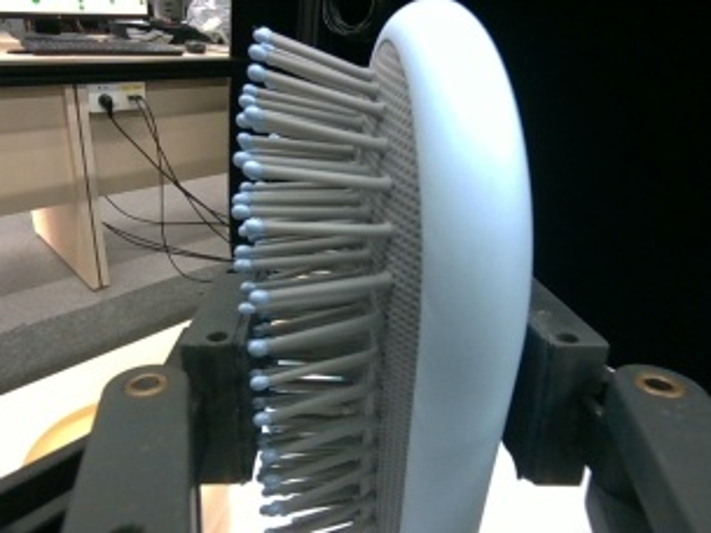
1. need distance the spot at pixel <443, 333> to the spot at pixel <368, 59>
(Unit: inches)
49.8
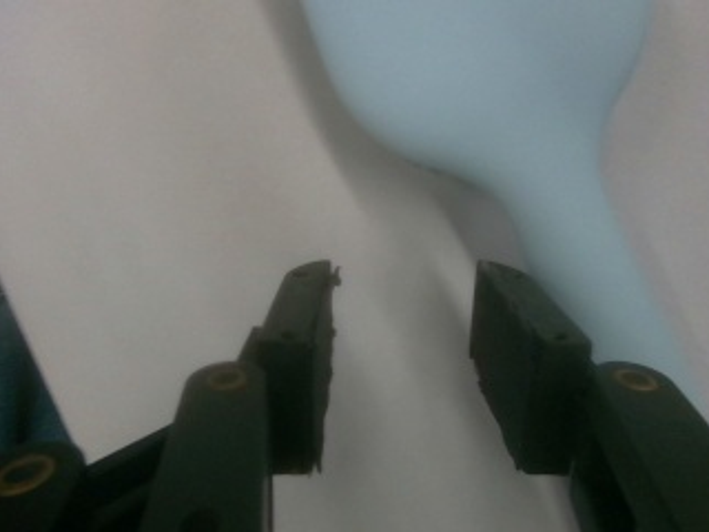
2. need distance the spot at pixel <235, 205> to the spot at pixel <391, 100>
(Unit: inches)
2.5
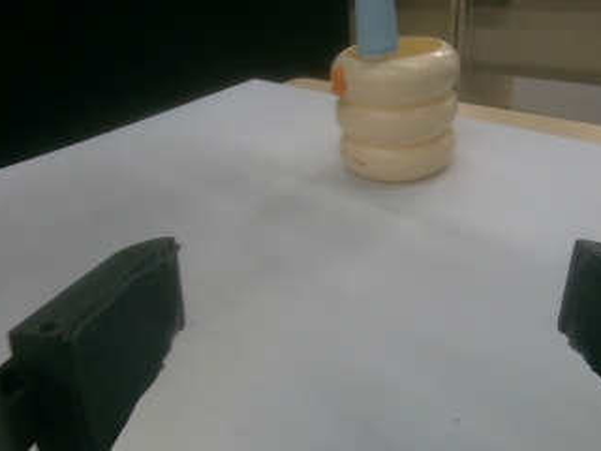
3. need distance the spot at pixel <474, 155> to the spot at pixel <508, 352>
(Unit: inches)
8.7
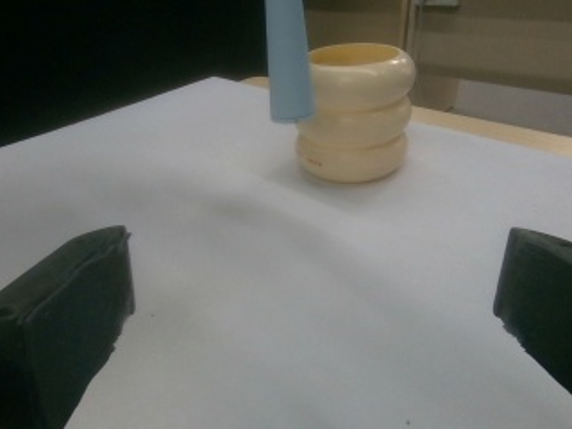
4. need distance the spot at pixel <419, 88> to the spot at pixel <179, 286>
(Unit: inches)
68.4
